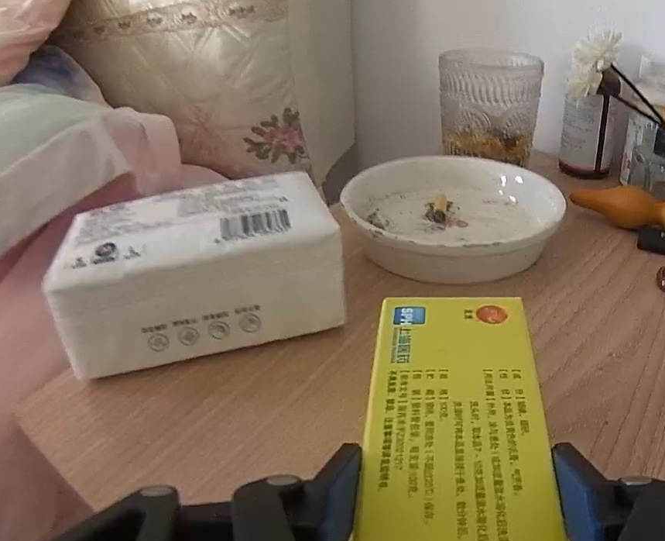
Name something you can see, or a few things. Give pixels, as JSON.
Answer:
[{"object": "yellow box", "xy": [457, 412]}]

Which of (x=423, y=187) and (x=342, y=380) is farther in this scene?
(x=423, y=187)

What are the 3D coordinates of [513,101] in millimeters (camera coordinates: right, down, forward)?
(126, -124, 388)

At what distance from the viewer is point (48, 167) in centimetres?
37.3

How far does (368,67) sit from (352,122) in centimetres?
6.1

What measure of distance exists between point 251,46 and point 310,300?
315 mm

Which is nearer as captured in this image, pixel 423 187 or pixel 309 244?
pixel 309 244

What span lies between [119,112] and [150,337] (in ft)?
0.767

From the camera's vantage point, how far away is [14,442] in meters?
0.330

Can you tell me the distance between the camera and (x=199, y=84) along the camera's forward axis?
52.4 cm

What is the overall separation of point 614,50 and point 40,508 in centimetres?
50.0

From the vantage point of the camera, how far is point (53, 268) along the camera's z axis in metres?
0.240

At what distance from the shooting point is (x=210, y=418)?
23.5 cm

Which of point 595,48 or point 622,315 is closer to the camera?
point 622,315

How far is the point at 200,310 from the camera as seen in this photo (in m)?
0.253

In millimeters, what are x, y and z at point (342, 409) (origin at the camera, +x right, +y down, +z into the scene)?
(3, 57, 233)

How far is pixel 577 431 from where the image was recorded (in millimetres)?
208

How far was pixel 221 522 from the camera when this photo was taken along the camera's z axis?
0.084 meters
